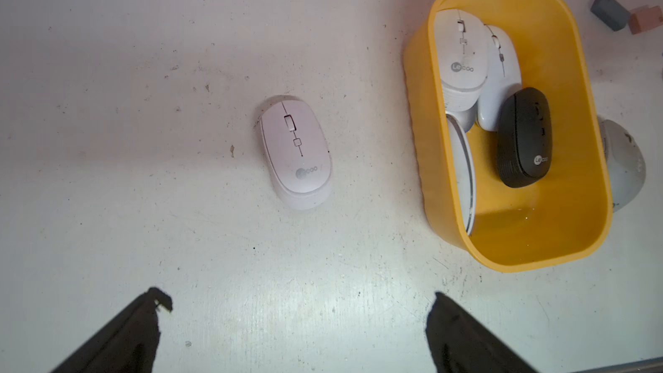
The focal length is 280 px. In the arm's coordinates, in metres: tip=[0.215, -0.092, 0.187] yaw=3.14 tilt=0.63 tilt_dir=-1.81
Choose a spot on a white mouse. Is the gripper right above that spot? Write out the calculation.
White mouse: at (295, 145)
Spot straight below the gripper: (260, 237)
Error right in the picture: about 0.030 m
Error up in the picture: about 0.080 m
Picture right, in the arm's axes = (cos(yaw), sin(yaw)) = (cos(3.14), sin(3.14)) = (-1.000, 0.002)
Picture up, in the arm's axes = (-sin(yaw), cos(yaw)) = (-0.002, -1.000)
Move = error right * picture right + error up * picture up = 0.030 * (-1.000, 0.002) + 0.080 * (-0.002, -1.000) = (-0.030, -0.080) m
Target = tip + move = (0.215, -0.092) + (-0.030, -0.080) = (0.185, -0.172) m
Length of the move = sqrt((-0.030)^2 + (-0.080)^2) = 0.085 m
Lined up (within 0.02 m)? 0.085 >= 0.02, so no
